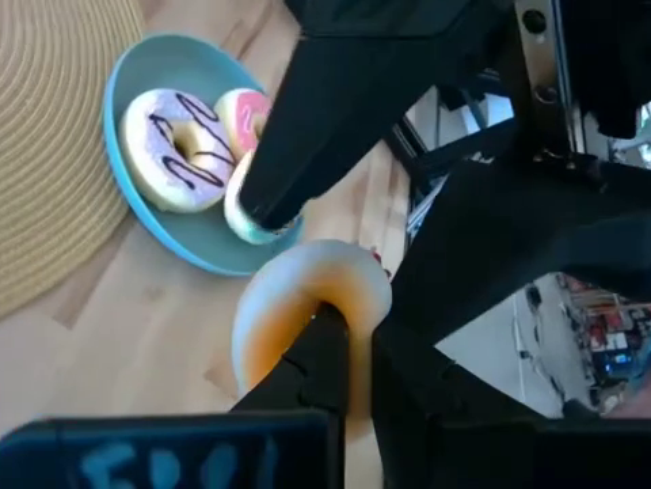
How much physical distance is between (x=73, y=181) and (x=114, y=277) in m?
0.060

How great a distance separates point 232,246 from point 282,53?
24.9 cm

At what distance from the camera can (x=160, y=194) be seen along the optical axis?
267mm

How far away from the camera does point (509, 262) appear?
11.3cm

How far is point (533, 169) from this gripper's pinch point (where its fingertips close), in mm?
72

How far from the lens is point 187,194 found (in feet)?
0.913

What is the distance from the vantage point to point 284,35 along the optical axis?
1.565ft

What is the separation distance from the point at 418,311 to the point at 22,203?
0.216 metres

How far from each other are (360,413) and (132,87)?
27.4 cm

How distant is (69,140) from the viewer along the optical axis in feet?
0.829

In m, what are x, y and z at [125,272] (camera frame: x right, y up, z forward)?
(-0.120, -0.017, 0.260)

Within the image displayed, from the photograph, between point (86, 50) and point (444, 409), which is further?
point (86, 50)

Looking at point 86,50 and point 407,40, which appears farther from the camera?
point 86,50

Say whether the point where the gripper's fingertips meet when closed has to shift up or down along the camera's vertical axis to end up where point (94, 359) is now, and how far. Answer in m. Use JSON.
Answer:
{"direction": "down", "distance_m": 0.042}

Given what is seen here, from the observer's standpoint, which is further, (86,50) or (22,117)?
(86,50)

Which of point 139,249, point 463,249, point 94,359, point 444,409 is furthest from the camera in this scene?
point 139,249

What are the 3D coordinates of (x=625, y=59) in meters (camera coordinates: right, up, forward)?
(0.073, 0.045, 0.107)

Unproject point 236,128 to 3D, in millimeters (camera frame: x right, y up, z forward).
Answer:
(-66, 86, 325)

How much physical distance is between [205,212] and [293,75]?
0.251 m

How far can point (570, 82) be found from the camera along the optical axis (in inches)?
4.47

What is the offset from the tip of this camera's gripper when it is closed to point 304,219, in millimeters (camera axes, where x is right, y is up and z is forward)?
(-29, 44, 310)

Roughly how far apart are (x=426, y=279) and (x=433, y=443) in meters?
0.062

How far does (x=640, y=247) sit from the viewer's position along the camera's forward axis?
11.9 cm

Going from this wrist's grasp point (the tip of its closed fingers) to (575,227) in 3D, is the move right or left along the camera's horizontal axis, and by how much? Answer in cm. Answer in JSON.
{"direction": "right", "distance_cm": 5.5}

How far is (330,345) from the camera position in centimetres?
8.1

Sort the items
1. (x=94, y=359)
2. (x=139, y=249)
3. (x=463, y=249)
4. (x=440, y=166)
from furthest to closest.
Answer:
(x=440, y=166)
(x=139, y=249)
(x=94, y=359)
(x=463, y=249)

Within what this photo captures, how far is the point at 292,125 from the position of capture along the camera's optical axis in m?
0.073
